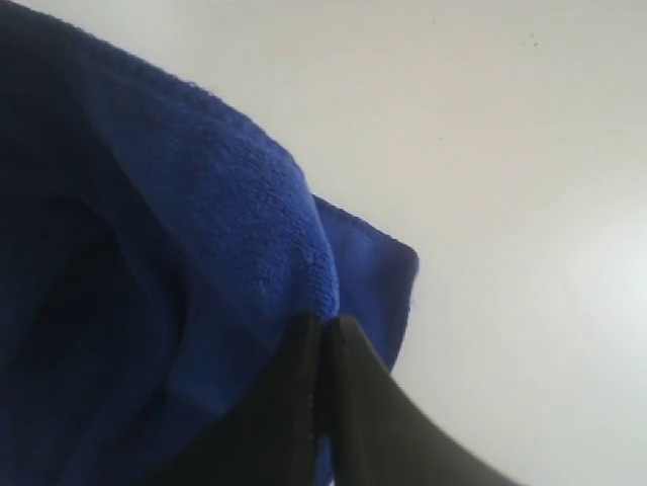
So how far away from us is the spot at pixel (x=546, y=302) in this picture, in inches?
10.7 in
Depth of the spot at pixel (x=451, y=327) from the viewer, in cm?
26.6 cm
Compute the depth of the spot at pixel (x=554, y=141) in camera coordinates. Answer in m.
0.299 m
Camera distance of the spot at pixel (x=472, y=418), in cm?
25.5 cm
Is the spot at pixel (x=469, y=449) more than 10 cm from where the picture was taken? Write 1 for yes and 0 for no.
1
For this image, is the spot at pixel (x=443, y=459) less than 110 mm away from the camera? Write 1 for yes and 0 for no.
1
